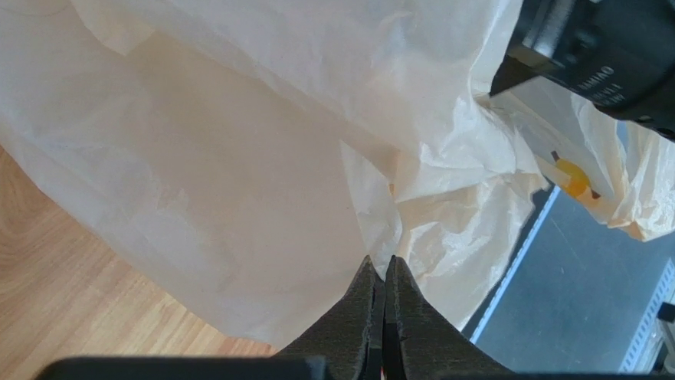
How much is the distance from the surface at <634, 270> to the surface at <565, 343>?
roughly 17.4 centimeters
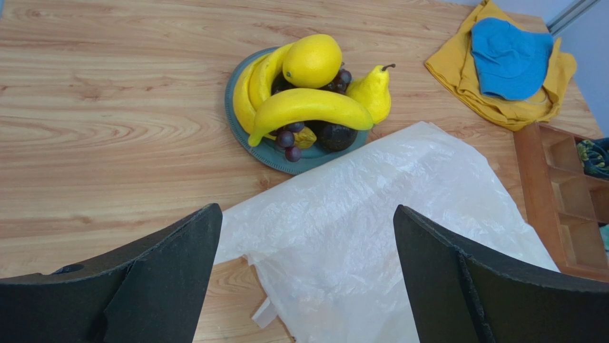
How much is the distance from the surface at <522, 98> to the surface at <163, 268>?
roughly 74.6 centimeters
